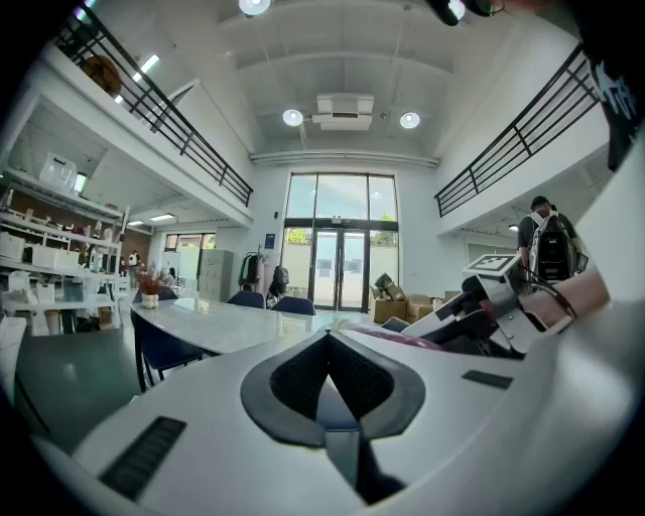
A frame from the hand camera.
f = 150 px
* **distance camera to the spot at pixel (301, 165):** 4.23 m.
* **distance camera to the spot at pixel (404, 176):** 3.74 m.
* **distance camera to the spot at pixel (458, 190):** 3.12 m.
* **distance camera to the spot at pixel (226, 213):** 3.26 m.
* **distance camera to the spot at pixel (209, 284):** 4.00 m.
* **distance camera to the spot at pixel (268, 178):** 4.27 m.
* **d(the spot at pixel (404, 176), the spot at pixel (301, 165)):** 3.04 m.
